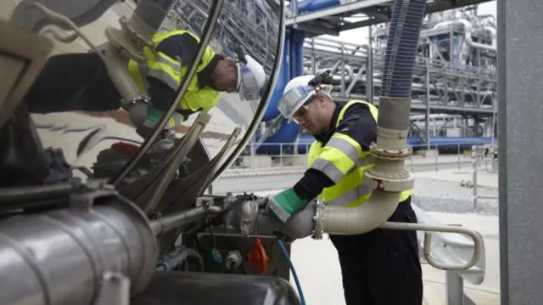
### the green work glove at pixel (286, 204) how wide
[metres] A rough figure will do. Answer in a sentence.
The real width of the green work glove at pixel (286, 204) is roughly 0.12 metres.

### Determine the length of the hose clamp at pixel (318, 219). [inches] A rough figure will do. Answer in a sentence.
The length of the hose clamp at pixel (318, 219) is about 7 inches.

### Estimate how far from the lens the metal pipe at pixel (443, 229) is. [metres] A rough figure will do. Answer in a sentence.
The camera sees the metal pipe at pixel (443, 229) at a depth of 3.49 metres.

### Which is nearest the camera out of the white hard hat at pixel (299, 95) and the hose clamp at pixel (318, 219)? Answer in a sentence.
From the camera's viewpoint, the closer of the white hard hat at pixel (299, 95) and the hose clamp at pixel (318, 219) is the hose clamp.

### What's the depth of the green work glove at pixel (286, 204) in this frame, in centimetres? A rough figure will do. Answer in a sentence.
In this image, the depth of the green work glove at pixel (286, 204) is roughly 355 centimetres.

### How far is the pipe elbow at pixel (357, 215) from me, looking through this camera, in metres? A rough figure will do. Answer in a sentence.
Looking through the camera, the pipe elbow at pixel (357, 215) is about 3.48 metres away.

